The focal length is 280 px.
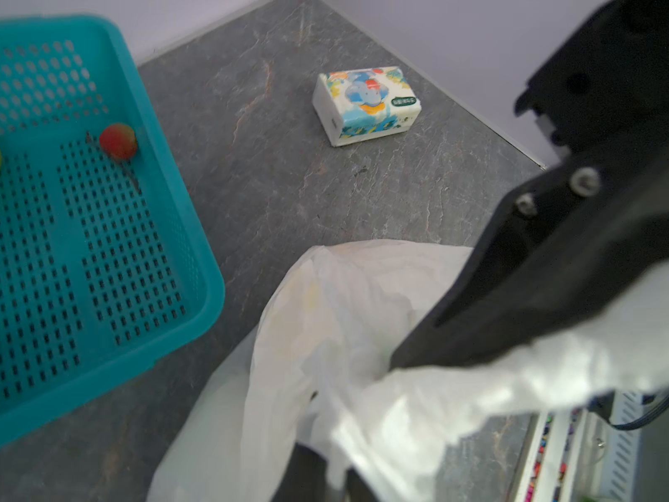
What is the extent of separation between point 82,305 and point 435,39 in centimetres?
68.7

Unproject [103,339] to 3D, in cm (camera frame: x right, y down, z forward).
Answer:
(-23.3, 8.4, 28.2)

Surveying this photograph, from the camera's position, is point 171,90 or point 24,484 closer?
point 24,484

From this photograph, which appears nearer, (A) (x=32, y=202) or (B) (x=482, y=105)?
(A) (x=32, y=202)

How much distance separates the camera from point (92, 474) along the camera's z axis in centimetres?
24.8

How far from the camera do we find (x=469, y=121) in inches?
20.98

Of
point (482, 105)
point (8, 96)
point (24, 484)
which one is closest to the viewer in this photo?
point (24, 484)

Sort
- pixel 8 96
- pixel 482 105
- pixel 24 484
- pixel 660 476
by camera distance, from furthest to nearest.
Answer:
1. pixel 482 105
2. pixel 660 476
3. pixel 8 96
4. pixel 24 484

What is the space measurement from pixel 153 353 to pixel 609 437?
0.527m

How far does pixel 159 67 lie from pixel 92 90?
120mm

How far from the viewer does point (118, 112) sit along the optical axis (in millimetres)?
358

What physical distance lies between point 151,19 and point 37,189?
0.291 metres

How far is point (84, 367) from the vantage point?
270mm

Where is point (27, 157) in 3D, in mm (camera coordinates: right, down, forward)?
(-366, -103, 328)

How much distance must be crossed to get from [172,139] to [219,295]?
0.271 metres

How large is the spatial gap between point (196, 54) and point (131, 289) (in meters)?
0.363

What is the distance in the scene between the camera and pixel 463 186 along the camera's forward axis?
1.530 ft

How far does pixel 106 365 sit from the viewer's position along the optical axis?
191 mm

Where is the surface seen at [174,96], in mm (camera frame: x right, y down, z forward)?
(-236, -212, 408)

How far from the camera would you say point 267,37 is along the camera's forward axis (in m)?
0.496

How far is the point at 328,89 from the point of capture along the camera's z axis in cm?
40.0

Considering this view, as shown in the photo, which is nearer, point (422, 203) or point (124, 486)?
point (124, 486)

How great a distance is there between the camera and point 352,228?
393mm
